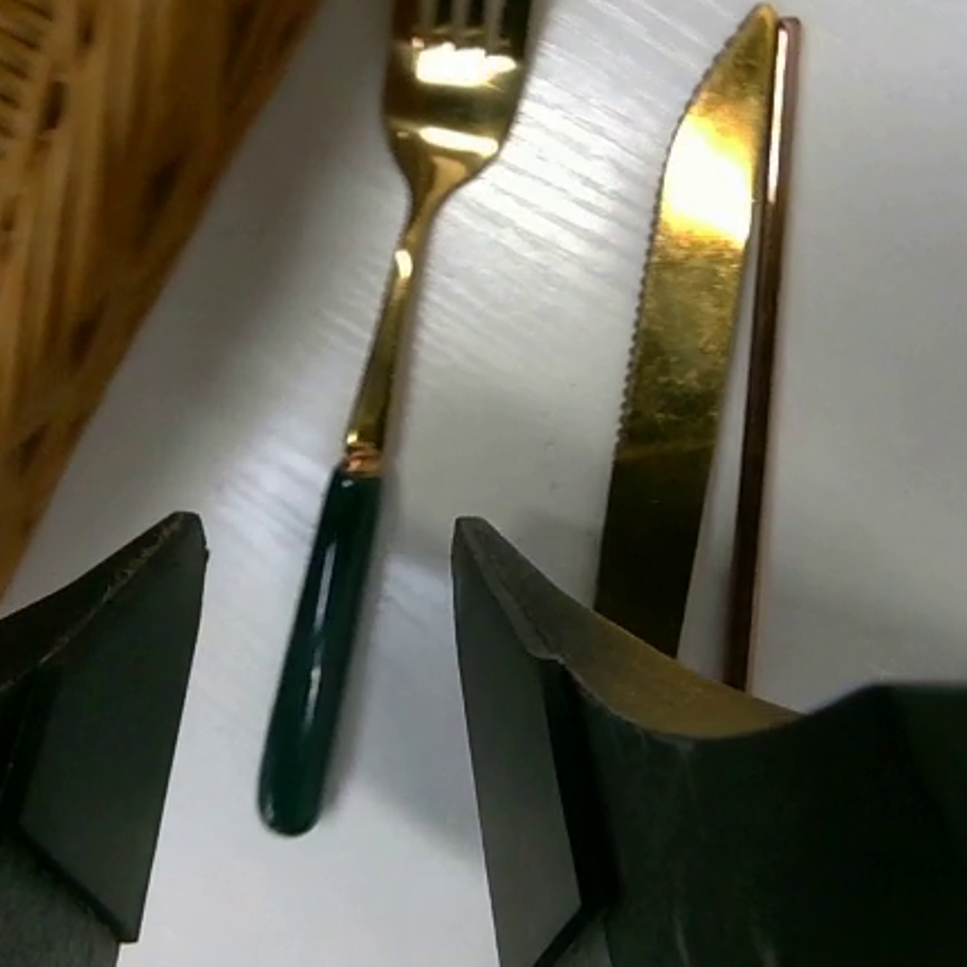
> Along the gripper's pointing direction, how far is the fingertip plane from the gold knife blade @ x=710, y=198 (millimetres)?
Close to 37 mm.
> gripper to the gold cutlery @ x=456, y=59: go left or go right?
Right for the gold cutlery @ x=456, y=59.
> To center the gripper on the gold knife blade @ x=710, y=198, go left or right?
The gold knife blade @ x=710, y=198? right.
> What's the depth to the gold cutlery @ x=456, y=59 (millimetres)?
It's about 149 mm away.
